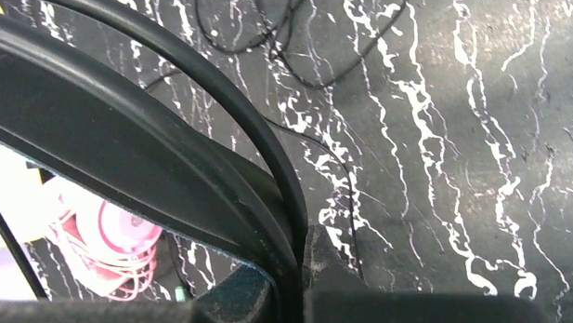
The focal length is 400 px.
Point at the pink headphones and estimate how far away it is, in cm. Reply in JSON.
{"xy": [104, 237], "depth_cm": 48.3}
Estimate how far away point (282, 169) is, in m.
0.111
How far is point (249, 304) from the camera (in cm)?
7.5
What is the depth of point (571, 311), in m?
0.403
